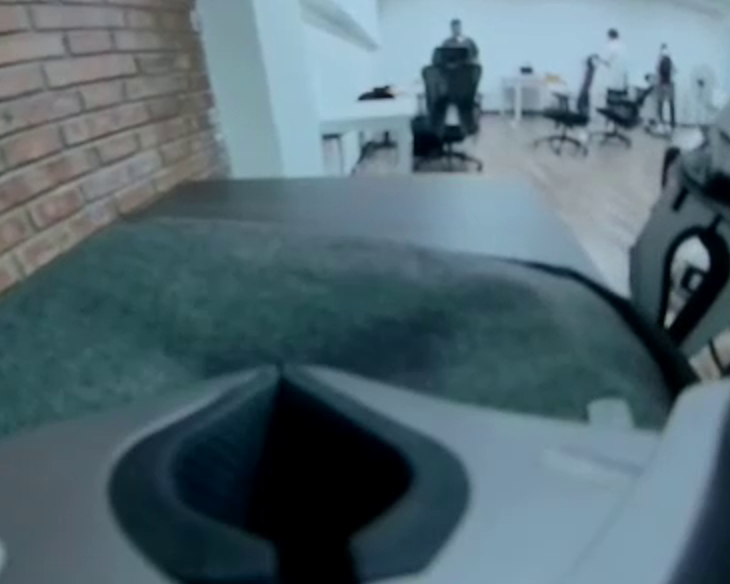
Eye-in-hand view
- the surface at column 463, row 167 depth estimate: 284.1 centimetres
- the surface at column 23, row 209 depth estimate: 27.1 centimetres
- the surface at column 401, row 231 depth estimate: 43.4 centimetres
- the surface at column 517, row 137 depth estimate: 363.6 centimetres
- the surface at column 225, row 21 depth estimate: 56.4 centimetres
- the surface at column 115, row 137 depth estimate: 41.9 centimetres
